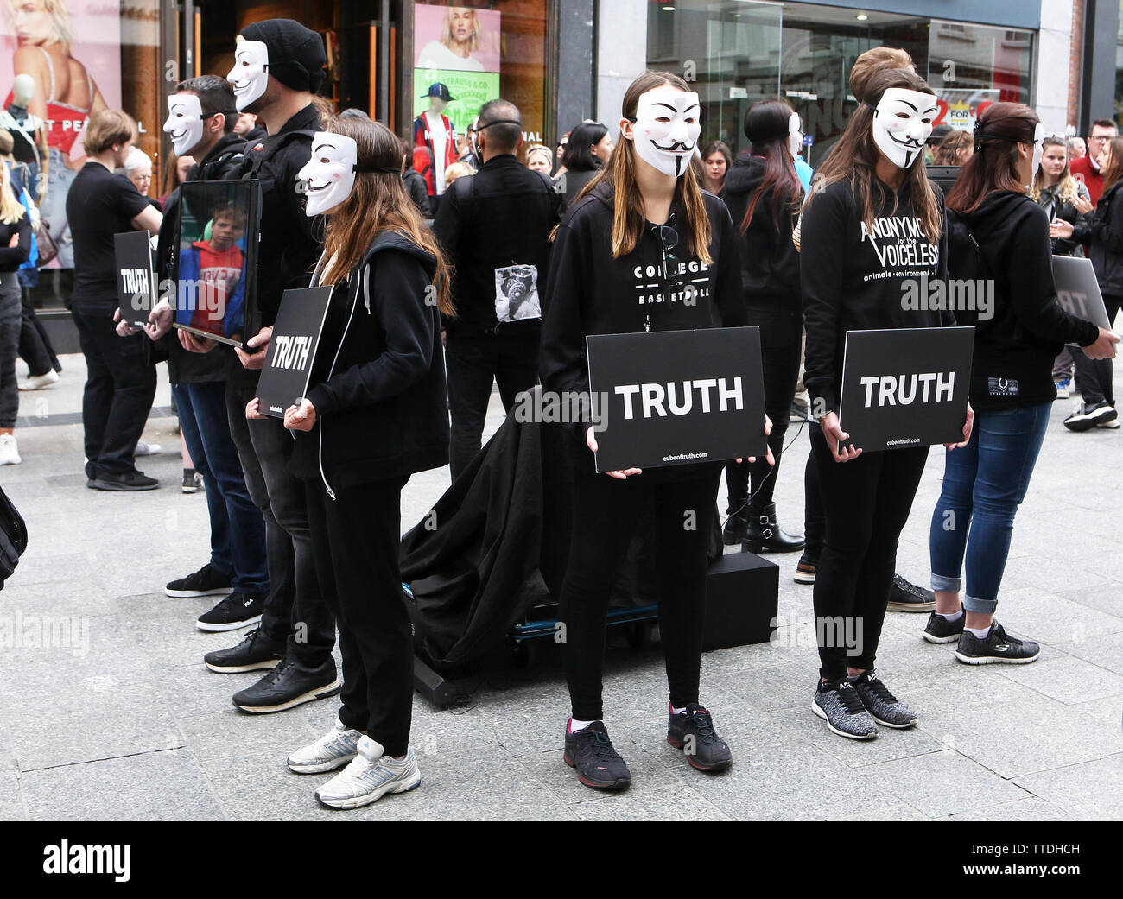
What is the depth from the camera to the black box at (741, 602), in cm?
474.2
